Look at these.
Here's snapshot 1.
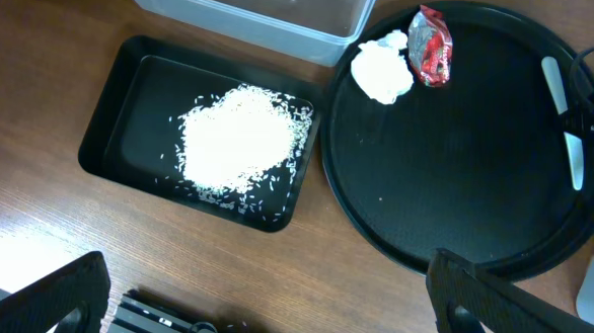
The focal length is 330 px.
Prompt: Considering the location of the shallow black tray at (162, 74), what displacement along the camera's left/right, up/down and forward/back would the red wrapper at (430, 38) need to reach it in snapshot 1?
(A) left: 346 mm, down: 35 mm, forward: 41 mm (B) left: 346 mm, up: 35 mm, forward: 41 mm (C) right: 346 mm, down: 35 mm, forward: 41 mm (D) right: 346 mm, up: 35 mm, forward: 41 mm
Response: A

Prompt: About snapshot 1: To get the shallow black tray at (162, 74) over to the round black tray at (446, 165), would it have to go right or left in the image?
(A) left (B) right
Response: B

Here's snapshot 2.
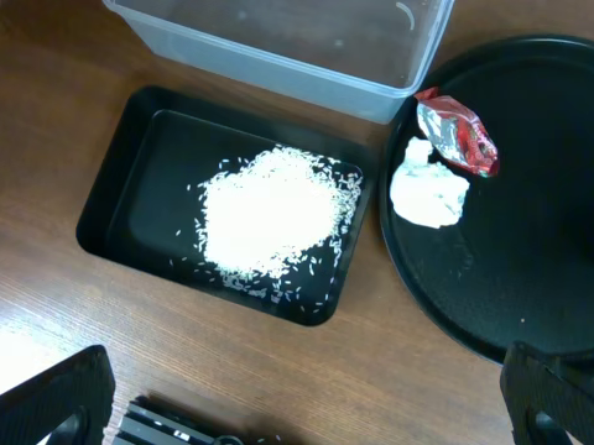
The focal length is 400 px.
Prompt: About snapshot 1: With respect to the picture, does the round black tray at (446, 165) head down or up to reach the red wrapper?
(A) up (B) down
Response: A

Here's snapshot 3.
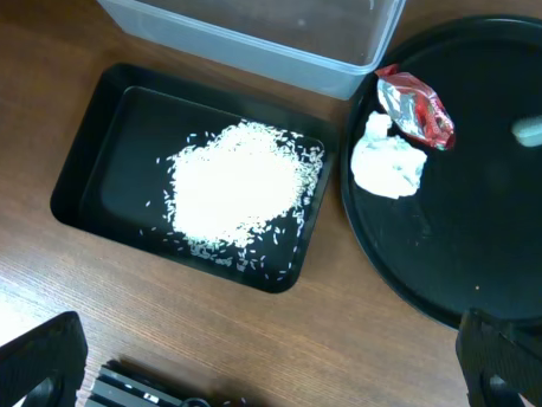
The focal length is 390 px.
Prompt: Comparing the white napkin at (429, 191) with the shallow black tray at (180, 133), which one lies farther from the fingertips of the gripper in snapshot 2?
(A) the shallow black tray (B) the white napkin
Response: A

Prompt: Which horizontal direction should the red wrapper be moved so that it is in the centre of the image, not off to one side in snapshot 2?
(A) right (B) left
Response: B

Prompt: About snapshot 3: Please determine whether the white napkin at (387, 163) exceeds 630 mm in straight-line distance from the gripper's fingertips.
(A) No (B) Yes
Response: A

